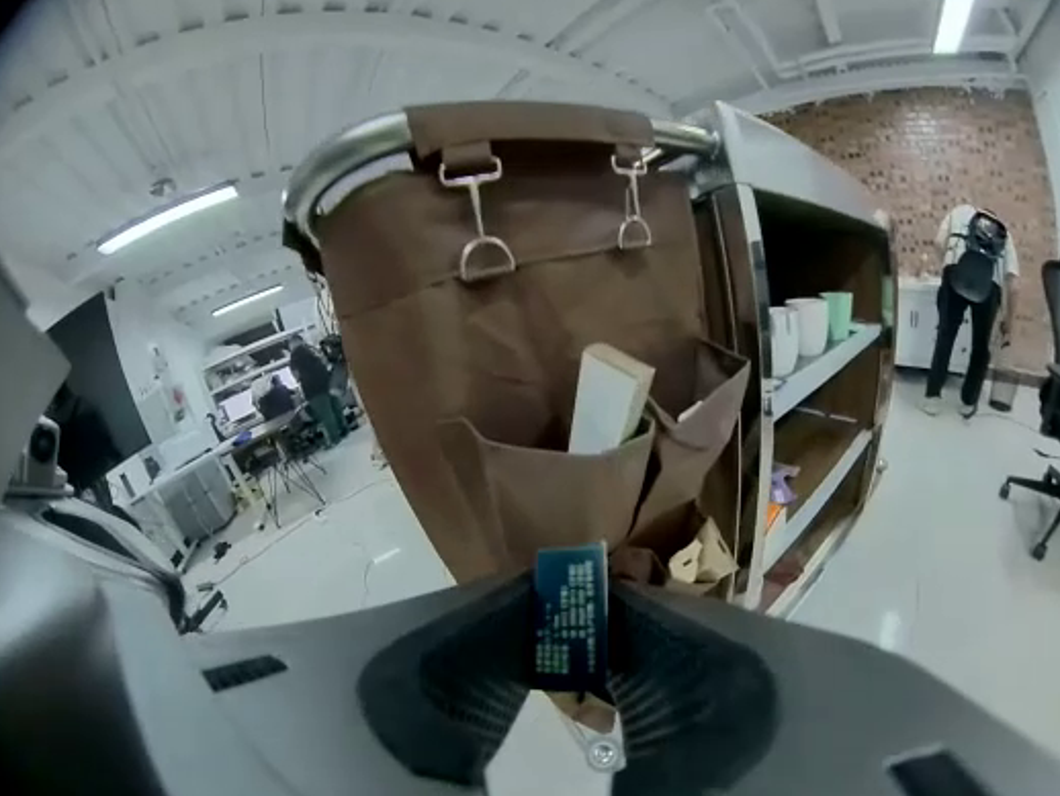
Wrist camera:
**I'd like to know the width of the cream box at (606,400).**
It's about 0.033 meters across.

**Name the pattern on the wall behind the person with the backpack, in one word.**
Brick

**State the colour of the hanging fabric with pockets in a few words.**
Dark brown

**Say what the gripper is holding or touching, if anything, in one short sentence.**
The gripper has a dark blue box with printed text between its jaws.

